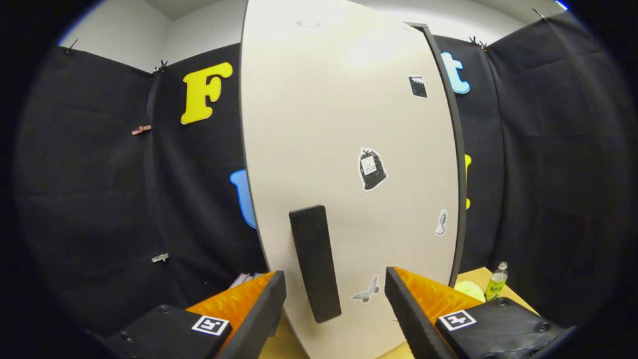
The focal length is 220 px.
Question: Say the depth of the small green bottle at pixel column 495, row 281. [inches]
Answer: 17 inches

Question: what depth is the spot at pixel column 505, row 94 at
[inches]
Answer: 28 inches

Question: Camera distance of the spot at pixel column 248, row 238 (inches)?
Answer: 33 inches

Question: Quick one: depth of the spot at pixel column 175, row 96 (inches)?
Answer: 31 inches

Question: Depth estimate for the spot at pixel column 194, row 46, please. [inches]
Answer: 31 inches

